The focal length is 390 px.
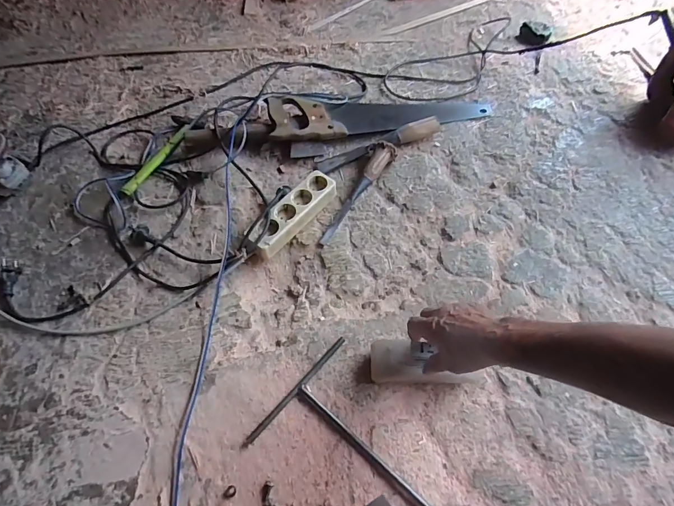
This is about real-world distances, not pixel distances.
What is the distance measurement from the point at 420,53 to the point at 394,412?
923mm

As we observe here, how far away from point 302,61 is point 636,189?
2.737 feet

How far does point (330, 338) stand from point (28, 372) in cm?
45.4

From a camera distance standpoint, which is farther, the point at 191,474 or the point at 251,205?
the point at 251,205

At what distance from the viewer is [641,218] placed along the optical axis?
2.329ft

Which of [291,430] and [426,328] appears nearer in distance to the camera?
[426,328]

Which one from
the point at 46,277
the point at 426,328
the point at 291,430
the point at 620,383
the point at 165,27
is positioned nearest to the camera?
the point at 620,383

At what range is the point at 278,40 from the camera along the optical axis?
1085 mm

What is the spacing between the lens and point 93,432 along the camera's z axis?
0.54m

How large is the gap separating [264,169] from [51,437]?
56.9 cm

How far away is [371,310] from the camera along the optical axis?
65.2 centimetres

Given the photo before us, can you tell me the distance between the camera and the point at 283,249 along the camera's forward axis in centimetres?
72.5

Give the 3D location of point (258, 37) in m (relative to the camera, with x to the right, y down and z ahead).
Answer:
(-0.223, -0.611, 1.100)

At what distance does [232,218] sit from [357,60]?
58.0cm

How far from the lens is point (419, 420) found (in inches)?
21.95

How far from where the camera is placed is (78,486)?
510 millimetres

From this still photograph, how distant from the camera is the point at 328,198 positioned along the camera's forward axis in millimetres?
769

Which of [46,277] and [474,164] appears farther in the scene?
[474,164]

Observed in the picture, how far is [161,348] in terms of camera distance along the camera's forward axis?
1.992 feet

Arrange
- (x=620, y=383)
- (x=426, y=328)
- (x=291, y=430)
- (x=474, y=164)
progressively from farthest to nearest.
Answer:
(x=474, y=164) > (x=291, y=430) > (x=426, y=328) > (x=620, y=383)

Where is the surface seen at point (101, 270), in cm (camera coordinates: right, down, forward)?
(-41.3, 3.0, 68.9)

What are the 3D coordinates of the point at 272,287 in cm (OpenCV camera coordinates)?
(-11.5, 6.2, 69.5)

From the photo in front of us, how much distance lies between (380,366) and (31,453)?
1.599 ft
